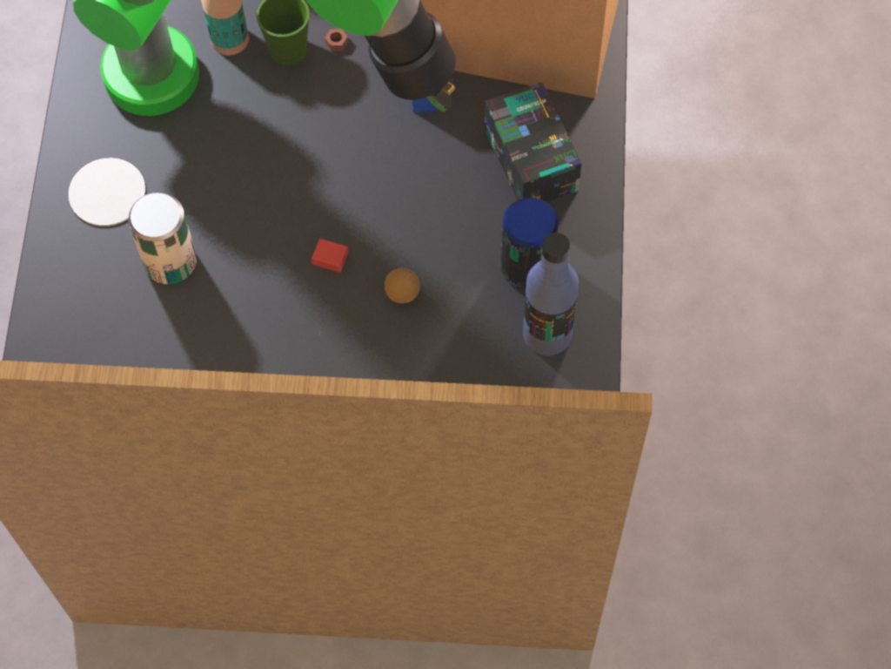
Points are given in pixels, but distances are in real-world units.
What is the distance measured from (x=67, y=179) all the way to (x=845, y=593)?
1.283m

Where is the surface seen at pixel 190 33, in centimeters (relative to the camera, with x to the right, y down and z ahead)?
(-33.8, -39.9, 239.0)

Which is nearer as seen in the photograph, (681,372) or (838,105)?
(681,372)

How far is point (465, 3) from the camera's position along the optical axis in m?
2.221

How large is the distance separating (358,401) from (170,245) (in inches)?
16.75

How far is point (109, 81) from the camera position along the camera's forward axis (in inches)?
91.26

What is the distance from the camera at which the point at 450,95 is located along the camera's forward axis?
6.719 ft

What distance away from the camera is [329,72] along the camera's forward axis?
2.362 metres

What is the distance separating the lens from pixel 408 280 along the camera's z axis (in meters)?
2.186

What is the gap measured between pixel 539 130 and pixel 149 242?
19.76 inches

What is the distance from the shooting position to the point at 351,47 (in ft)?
7.802

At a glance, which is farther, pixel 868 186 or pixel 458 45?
pixel 868 186

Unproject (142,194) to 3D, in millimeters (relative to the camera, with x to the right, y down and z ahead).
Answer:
(-384, -177, 2283)

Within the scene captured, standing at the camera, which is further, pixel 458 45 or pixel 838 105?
pixel 838 105

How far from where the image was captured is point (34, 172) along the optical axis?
299.8 cm

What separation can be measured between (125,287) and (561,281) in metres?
0.562

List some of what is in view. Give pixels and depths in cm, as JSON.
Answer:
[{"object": "box", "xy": [532, 144], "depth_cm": 223.2}, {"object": "coaster", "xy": [105, 192], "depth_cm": 228.5}]

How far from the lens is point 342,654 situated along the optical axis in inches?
104.28
